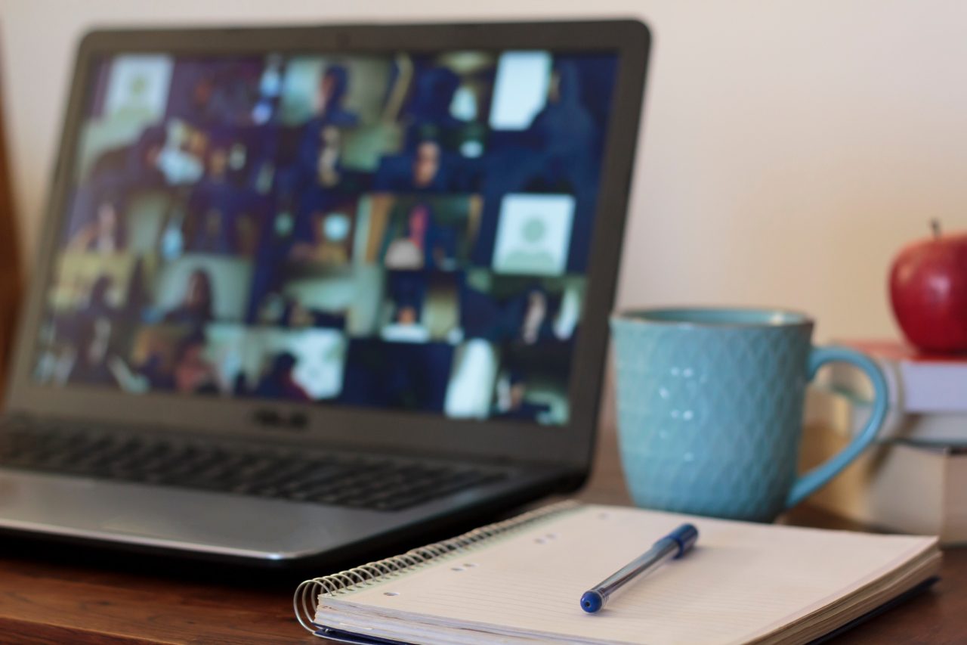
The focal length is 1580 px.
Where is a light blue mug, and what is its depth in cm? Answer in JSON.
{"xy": [724, 409], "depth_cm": 74.3}
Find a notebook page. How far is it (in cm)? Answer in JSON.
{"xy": [650, 607], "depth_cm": 58.7}
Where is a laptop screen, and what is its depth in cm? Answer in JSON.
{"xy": [332, 230], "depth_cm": 92.4}
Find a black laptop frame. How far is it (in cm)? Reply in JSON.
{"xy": [337, 417], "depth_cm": 88.5}
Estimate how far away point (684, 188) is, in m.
1.051
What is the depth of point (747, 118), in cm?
102.0
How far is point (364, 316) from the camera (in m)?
0.903
